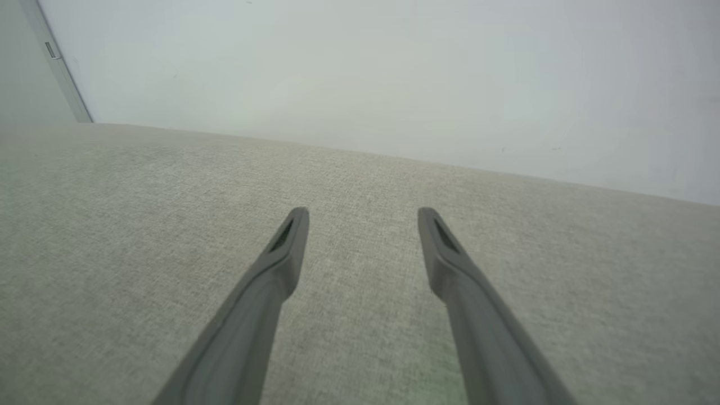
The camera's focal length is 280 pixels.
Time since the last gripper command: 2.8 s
### What is the distance between the camera and the point located at column 394, row 68? Report lengths in centimetres.
41.3

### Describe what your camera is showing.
Two grey gripper fingers reach out over a plain, speckled greyish surface, with a smooth pale surface behind it.

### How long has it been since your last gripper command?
2.8 seconds

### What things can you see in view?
I can see two gripper fingers, a greyish textured surface, a pale smooth backdrop and a strip with a small dark mark at the upper left.

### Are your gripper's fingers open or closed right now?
They are open, with a clear gap between them.

### Which sits further from the lens, the surface at column 513, row 207 or the surface at column 356, row 179?
surface at column 356, row 179

